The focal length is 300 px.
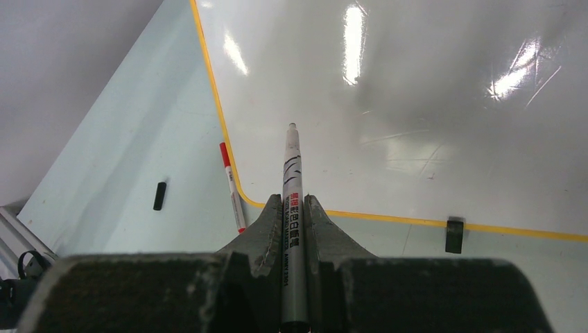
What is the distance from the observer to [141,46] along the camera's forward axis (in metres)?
0.65

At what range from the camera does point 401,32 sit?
0.746 ft

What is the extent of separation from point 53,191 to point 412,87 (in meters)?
0.65

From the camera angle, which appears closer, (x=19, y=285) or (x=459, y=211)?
(x=459, y=211)

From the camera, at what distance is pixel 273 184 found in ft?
1.10

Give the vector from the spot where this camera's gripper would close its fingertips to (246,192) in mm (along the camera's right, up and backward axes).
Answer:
(-59, -12, -204)

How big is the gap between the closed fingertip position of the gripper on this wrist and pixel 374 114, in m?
0.14

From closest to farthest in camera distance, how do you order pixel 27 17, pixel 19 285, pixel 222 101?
1. pixel 222 101
2. pixel 19 285
3. pixel 27 17

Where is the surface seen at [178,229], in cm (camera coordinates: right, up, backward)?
(-16.3, -8.6, -41.1)

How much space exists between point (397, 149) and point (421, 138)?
0.02 m

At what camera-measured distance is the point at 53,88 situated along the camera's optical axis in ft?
2.02

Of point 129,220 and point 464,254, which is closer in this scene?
point 464,254

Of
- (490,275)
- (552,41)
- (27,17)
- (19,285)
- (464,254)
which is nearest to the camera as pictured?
(490,275)

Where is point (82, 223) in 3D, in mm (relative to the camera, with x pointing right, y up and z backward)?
(-357, -92, -493)

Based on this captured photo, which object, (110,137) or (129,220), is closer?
(129,220)

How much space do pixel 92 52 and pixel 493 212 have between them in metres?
0.80

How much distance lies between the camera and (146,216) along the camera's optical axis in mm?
445

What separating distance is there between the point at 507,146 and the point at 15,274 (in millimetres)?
723

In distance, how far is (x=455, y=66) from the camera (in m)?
0.22

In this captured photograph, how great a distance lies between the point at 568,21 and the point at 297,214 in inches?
8.50

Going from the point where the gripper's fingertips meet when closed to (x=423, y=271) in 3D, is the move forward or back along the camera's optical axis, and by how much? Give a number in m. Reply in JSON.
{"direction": "back", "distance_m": 0.116}

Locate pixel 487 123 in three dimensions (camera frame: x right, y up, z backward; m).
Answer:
(0.147, 0.034, -0.227)

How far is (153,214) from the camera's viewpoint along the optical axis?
441mm

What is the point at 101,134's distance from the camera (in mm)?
574

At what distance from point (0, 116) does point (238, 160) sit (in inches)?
21.82

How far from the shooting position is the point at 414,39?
0.739 feet

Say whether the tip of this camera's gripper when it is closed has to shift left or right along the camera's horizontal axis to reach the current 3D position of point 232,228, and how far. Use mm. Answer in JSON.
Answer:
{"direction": "left", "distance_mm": 81}
